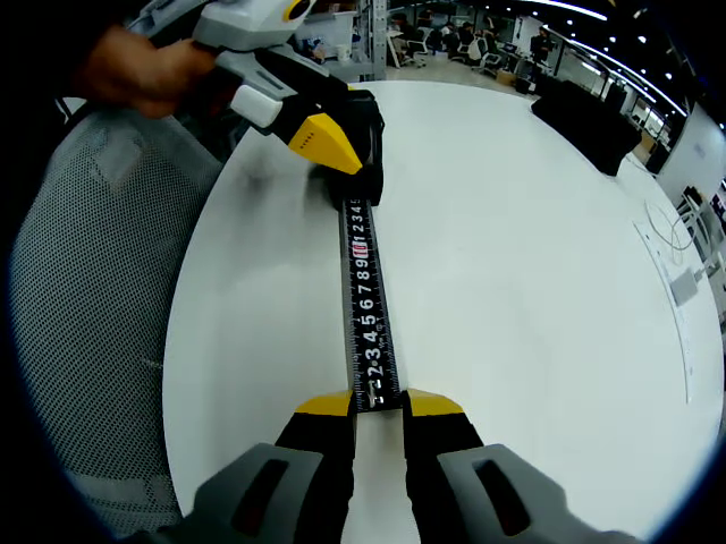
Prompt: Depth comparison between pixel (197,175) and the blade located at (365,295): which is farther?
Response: Pixel (197,175), I'd say.

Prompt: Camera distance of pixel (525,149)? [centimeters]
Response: Roughly 25.2 centimeters from the viewpoint.

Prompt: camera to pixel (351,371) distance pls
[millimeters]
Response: It's 122 millimeters away.

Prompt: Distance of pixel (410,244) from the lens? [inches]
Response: The camera is 6.8 inches from pixel (410,244).

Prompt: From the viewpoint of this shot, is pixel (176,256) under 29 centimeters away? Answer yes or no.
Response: Yes.

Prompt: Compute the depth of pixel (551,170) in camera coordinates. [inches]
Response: 9.0 inches or so.

